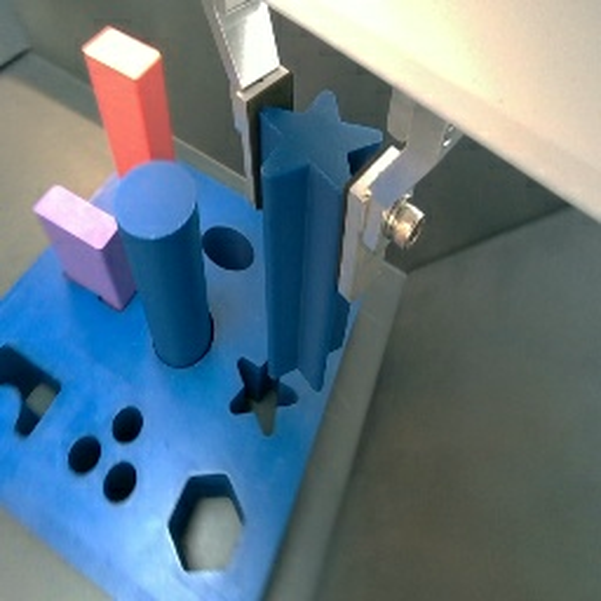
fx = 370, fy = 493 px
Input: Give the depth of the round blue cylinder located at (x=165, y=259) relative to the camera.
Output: 18.0 centimeters
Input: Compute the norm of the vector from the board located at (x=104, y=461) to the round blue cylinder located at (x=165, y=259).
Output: 10.9 centimeters
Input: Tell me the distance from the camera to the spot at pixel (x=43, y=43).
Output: 44.4 centimeters
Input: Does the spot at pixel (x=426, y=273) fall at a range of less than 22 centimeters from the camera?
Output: nope
